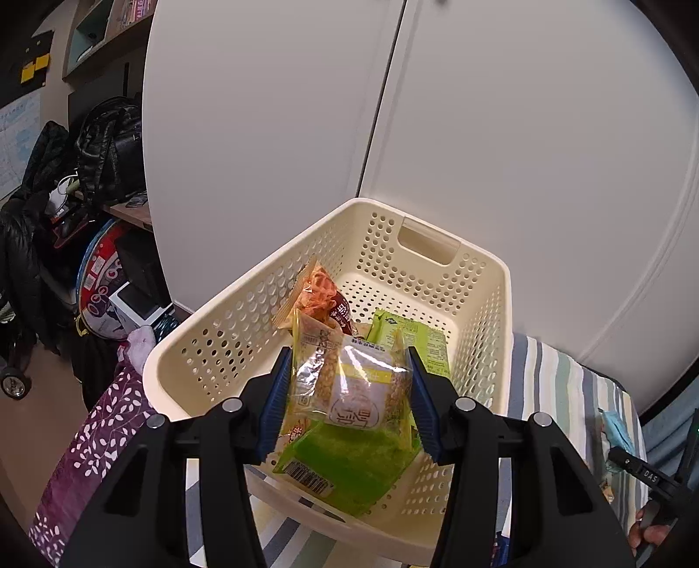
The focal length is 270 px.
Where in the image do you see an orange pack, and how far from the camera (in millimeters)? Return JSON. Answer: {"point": [321, 297], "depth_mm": 222}
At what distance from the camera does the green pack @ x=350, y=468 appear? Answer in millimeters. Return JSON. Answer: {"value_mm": 116}
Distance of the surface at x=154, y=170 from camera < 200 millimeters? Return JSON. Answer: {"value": false}
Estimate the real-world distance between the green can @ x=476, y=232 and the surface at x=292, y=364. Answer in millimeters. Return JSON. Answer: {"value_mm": null}
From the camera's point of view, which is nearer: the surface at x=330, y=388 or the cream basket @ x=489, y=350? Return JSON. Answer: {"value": "surface at x=330, y=388"}
